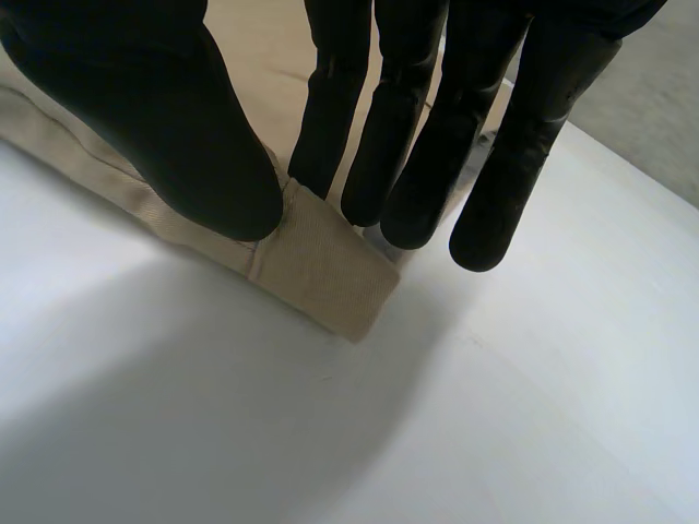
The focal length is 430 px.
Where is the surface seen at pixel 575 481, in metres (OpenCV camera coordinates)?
(0.128, 0.125, 0.238)

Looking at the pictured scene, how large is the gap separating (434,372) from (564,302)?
0.146 metres

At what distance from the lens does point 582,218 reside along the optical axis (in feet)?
1.327

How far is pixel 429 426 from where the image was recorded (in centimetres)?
22.9

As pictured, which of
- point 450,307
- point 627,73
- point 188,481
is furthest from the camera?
point 627,73

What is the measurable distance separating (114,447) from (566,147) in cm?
53.7

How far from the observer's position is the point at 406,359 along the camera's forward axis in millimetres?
244

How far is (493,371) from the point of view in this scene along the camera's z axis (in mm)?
268

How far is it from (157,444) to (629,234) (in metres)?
0.440

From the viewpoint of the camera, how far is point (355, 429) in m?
0.212

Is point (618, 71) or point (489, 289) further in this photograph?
point (618, 71)

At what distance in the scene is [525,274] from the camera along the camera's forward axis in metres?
0.333

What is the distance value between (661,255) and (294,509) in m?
0.414

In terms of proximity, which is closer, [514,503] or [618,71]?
[514,503]

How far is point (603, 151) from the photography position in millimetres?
557

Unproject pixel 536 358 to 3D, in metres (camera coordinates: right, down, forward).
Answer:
(0.128, 0.067, 0.288)

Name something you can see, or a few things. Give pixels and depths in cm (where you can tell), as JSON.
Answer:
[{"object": "table", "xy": [492, 414], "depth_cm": 24.8}, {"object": "shorts", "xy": [317, 266]}]

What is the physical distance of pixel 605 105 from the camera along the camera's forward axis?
1.878 feet
